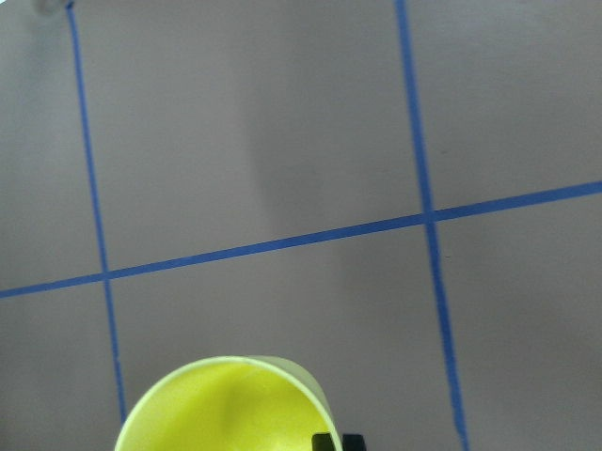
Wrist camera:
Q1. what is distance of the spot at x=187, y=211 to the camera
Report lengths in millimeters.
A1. 498 millimeters

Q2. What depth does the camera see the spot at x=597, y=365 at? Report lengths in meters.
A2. 0.356 meters

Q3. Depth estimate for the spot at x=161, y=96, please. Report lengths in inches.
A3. 20.0 inches

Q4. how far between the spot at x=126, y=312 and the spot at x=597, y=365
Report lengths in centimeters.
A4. 49.2 centimeters

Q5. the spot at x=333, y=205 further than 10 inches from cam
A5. Yes

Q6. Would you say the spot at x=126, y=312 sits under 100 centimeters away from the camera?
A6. Yes

